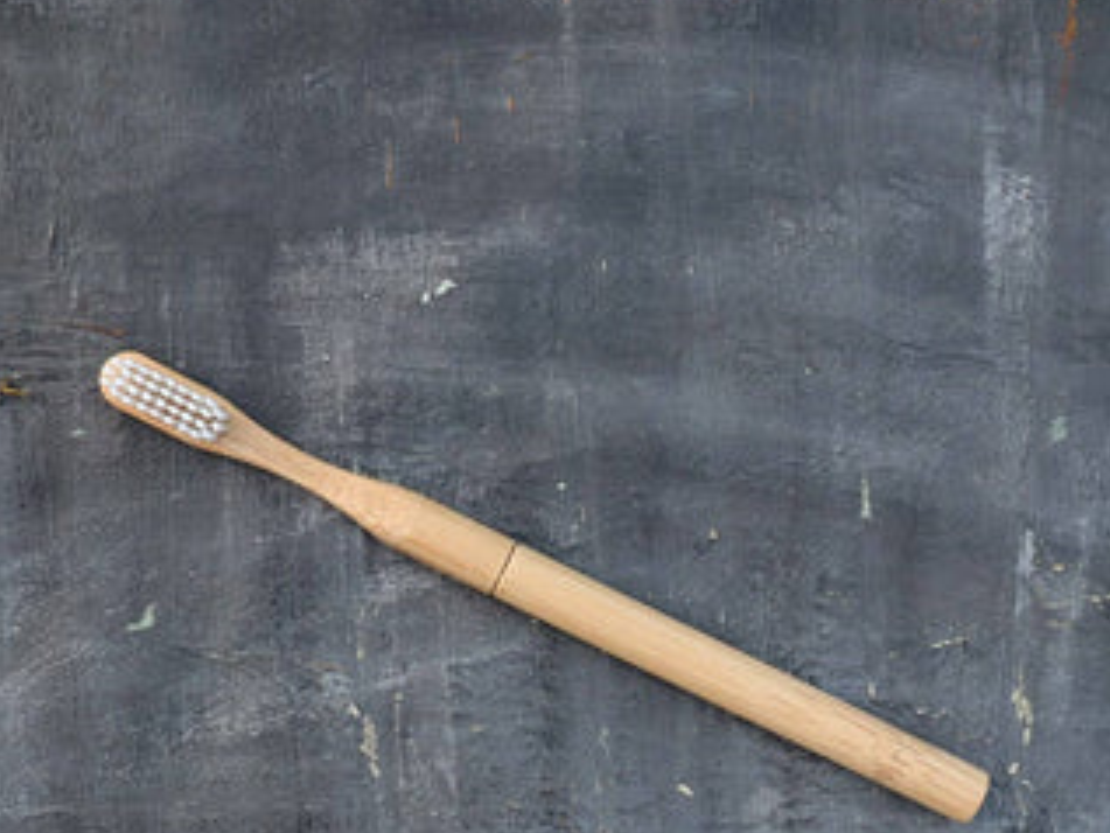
> which is bigger between the bamboo toothbrush and the toothbrush head
the bamboo toothbrush
> Does a 3 centimeters opening suffice to grasp the bamboo toothbrush across its width?
yes
> From where this photo was taken, how far away is the bamboo toothbrush? Measure in centimeters.
36.0 centimeters
> Now find how far the toothbrush head at x=166, y=400 is from the bamboo toothbrush at x=558, y=593. Measure in centimeters.
8.3 centimeters
> Width across the toothbrush head, please. Measure in centimeters.
1.0 centimeters
